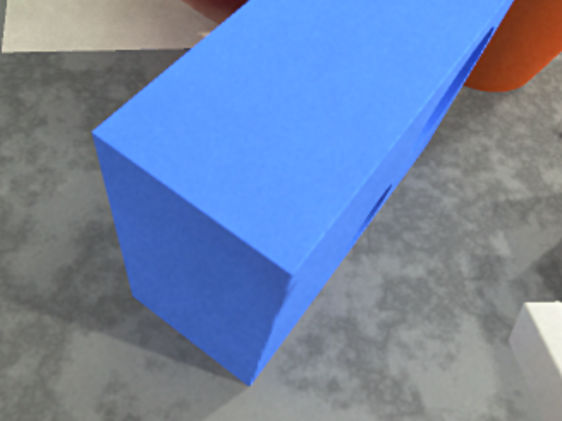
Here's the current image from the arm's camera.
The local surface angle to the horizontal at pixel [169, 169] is 0°.
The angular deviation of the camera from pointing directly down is 30°.
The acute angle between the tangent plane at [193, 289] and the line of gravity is 0°.
